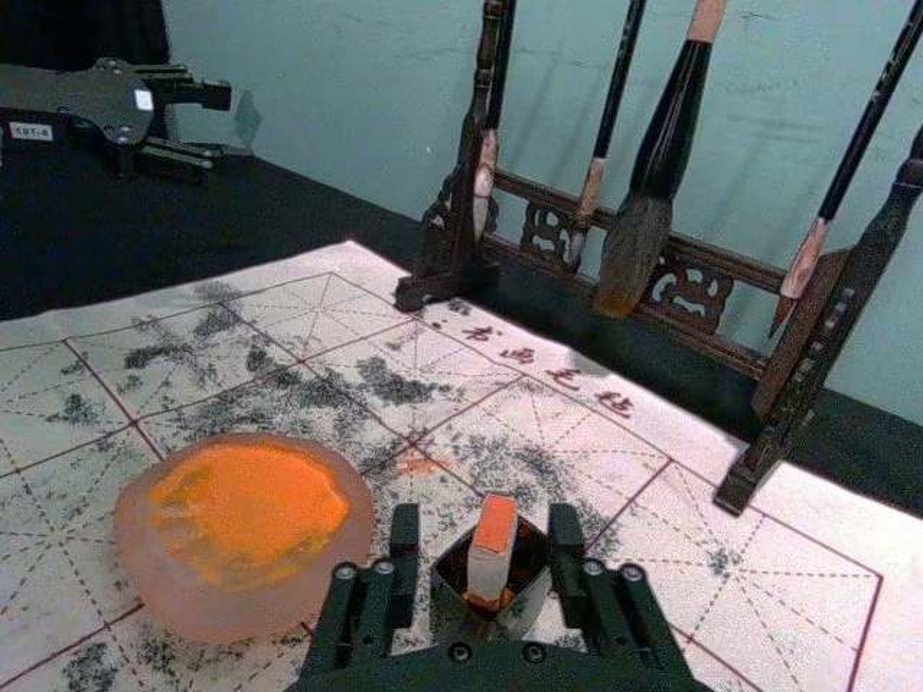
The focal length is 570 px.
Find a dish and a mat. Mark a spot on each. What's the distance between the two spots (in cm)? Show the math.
Dish: at (247, 619), depth ≈ 19.0 cm
Mat: at (779, 564), depth ≈ 25.1 cm
Offset across the image ≈ 21.4 cm
Depth offset = 25.1 - 19.0 = 6.1 cm
Total distance = √(offset across the image² + depth offset²) = √(21.4² + 6.1²) = 22.3 cm
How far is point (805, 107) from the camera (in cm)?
35.8
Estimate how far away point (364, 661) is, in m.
0.109
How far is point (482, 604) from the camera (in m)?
0.172
